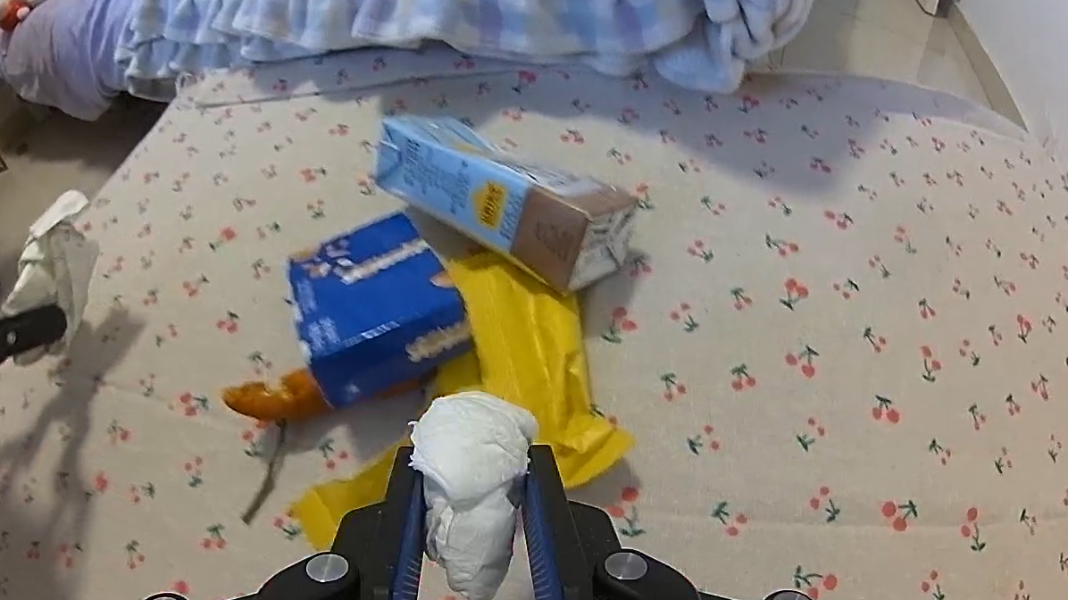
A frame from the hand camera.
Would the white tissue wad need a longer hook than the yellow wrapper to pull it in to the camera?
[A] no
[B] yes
A
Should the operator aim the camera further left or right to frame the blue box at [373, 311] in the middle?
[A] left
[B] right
A
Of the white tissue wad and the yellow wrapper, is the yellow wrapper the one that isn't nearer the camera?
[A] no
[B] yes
B
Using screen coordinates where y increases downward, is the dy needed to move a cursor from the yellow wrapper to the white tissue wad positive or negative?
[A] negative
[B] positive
B
